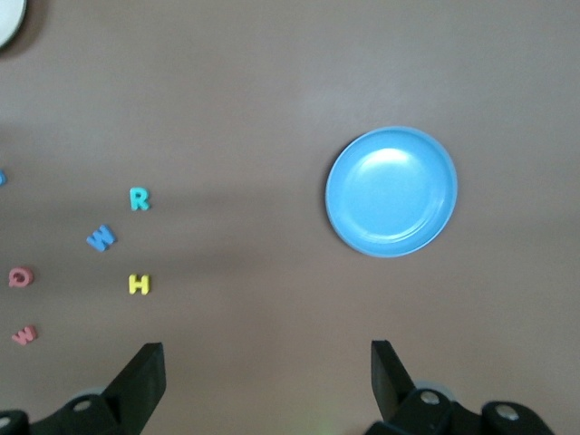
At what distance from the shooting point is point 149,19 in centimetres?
49.9

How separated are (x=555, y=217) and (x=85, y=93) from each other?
0.758 meters

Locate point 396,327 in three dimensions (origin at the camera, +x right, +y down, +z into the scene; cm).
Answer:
(17.9, 18.6, 60.0)

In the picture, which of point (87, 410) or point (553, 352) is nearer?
point (87, 410)

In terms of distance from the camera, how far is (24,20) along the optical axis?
49.8 cm

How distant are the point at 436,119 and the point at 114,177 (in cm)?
50.3

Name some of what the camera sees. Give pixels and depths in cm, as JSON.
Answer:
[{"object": "blue plate", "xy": [391, 191], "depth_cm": 54.7}]

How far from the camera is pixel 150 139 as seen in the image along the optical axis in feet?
1.747

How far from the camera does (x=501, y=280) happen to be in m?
0.582

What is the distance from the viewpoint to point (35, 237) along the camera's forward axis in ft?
1.847

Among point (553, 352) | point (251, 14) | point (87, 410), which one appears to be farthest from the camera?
point (553, 352)

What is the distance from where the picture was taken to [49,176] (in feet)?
1.782

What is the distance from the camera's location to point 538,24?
502 millimetres

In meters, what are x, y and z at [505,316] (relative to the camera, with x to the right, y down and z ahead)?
(0.365, 0.168, 0.596)

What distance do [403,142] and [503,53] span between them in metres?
0.191

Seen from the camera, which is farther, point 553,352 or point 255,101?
point 553,352

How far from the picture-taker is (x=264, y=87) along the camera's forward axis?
1.700 ft

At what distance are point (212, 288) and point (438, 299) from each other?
379mm
